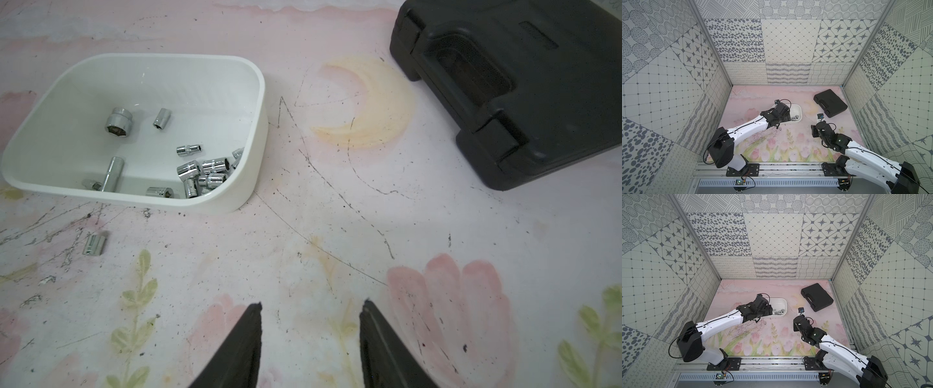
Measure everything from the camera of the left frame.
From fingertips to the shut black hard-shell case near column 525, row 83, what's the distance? Around 0.270 metres.
